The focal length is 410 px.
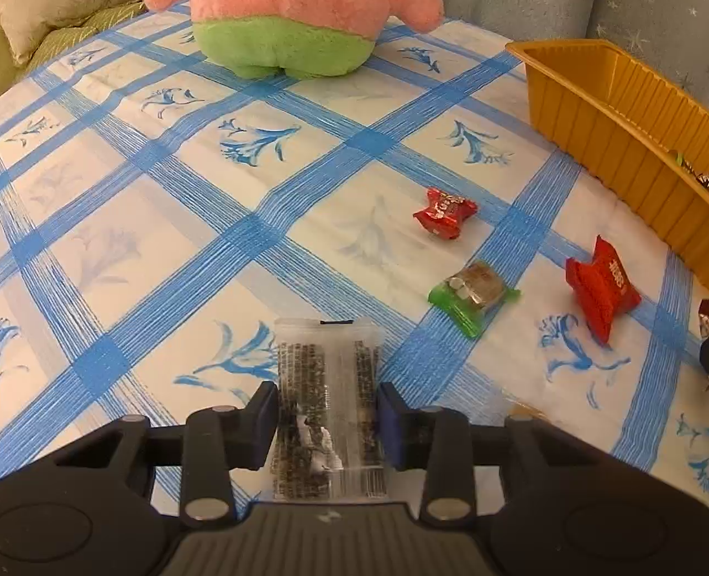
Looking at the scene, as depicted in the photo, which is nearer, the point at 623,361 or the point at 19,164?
the point at 623,361

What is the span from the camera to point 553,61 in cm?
28.6

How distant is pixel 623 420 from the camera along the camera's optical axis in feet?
0.546

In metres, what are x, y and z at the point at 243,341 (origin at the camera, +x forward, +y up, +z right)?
(0.189, -0.025, -0.052)

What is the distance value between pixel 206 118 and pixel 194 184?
0.076 m

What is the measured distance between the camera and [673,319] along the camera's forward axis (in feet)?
0.662

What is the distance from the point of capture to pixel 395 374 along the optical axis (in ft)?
0.600

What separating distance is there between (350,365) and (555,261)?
144mm

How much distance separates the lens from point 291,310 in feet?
0.653

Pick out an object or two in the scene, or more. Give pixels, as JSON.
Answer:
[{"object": "clear seaweed packet", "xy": [326, 383]}]

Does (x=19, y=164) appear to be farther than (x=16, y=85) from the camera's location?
No

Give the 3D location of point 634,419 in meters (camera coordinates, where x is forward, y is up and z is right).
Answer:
(0.167, -0.066, 0.144)

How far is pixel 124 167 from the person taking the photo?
0.841 ft

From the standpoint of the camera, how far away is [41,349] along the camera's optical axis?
0.579 feet

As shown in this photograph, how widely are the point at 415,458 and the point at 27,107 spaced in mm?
508

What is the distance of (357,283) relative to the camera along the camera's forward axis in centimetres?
20.9

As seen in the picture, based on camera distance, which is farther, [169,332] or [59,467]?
[169,332]

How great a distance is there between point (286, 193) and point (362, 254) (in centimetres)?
6.4
